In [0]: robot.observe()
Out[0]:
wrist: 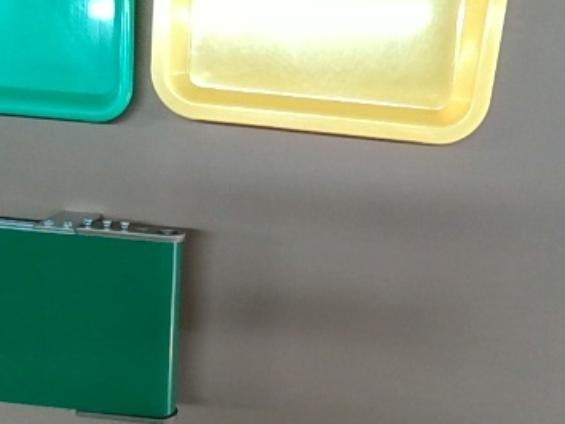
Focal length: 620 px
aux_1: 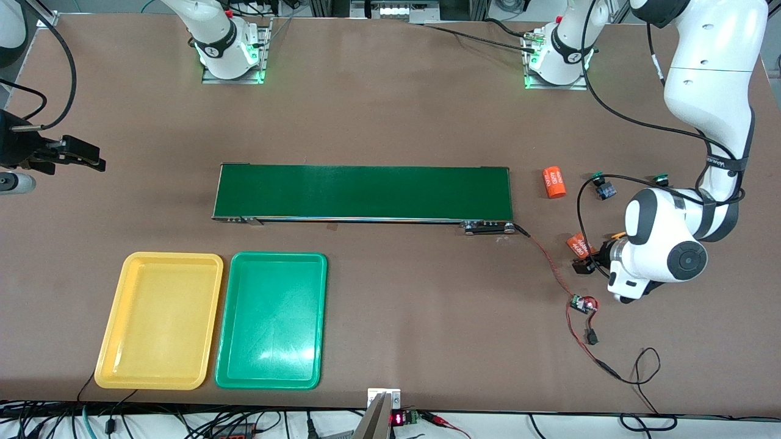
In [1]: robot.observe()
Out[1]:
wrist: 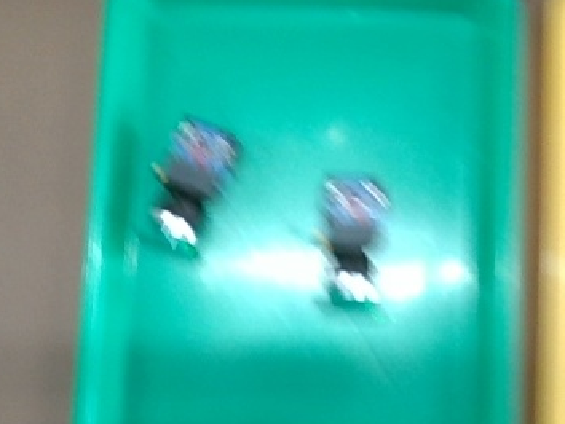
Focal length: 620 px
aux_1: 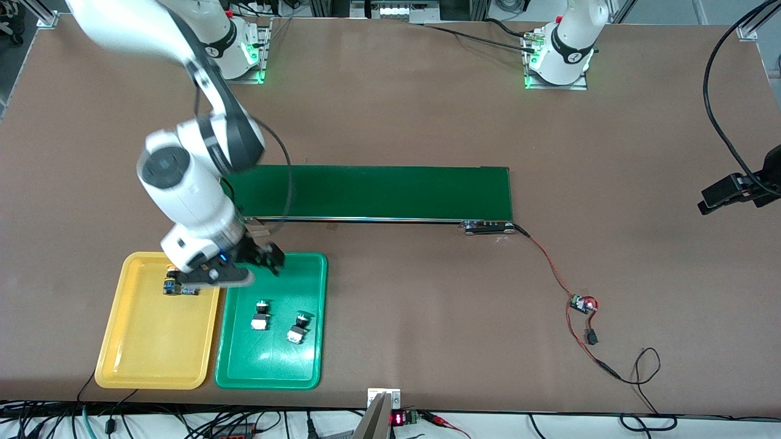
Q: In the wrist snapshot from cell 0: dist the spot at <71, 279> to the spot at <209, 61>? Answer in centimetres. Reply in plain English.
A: Going straight from the spot at <71, 279> to the spot at <209, 61> covers 20.8 centimeters.
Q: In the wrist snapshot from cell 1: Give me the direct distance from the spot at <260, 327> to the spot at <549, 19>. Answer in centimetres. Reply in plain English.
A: As the crow flies, the spot at <260, 327> to the spot at <549, 19> is 26.7 centimeters.
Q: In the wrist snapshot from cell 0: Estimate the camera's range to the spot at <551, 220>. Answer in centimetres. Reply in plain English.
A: The camera depth at the spot at <551, 220> is 52.3 centimeters.
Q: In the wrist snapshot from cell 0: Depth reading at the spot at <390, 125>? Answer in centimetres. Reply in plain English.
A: From where the picture was taken, the spot at <390, 125> is about 49.5 centimeters away.
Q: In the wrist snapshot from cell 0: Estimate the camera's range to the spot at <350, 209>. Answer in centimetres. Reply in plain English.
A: The picture puts the spot at <350, 209> at a depth of 53.1 centimeters.
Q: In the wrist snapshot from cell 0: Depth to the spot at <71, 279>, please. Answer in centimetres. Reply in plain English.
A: Relative to the camera, the spot at <71, 279> sits at a depth of 48.2 centimeters.
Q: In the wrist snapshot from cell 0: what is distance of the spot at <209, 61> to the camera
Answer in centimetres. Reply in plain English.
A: Relative to the camera, the spot at <209, 61> sits at a depth of 51.5 centimeters.
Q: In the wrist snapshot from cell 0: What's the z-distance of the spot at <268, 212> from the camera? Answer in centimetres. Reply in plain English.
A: The spot at <268, 212> sits 53.5 centimeters from the camera.
